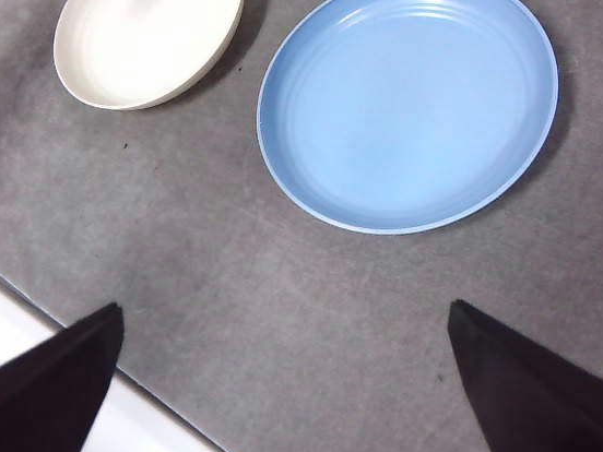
[INFO] the blue plate at pixel (406,102) ahead of fingertips along the gripper's axis: 9.8 in.
[INFO] fingertip centering move for the blue plate at pixel (406,102): 3.4 in to the right, 0.4 in up.
[INFO] jaw tip to the white plate at pixel (150,18) distance: 16.6 in.
